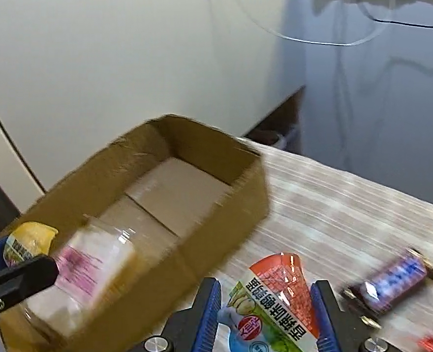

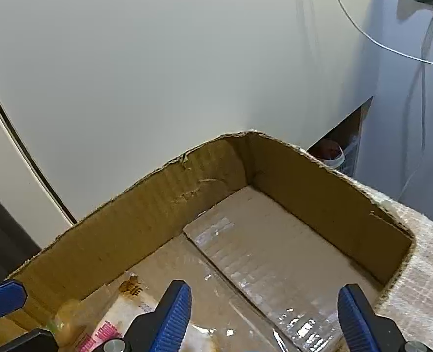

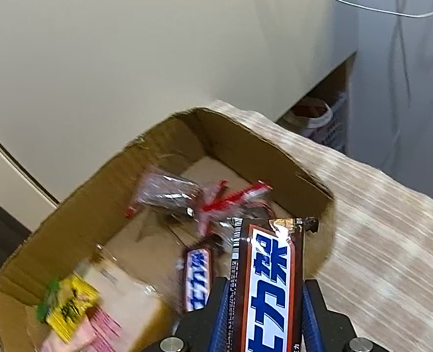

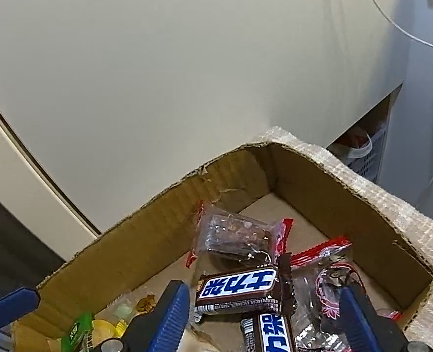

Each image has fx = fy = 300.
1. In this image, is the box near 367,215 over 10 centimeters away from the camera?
Yes
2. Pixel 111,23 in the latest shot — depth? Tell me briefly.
Its depth is about 19.7 centimeters.
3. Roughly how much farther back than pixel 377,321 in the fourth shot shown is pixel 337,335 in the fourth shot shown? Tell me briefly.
Close to 7.8 centimeters.
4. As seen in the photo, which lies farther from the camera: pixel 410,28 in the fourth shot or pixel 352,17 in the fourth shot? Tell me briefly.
The more distant is pixel 410,28 in the fourth shot.
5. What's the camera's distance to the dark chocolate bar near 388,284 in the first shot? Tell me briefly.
17.6 centimeters.
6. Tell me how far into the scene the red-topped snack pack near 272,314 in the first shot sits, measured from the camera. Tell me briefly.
Around 9.7 centimeters.
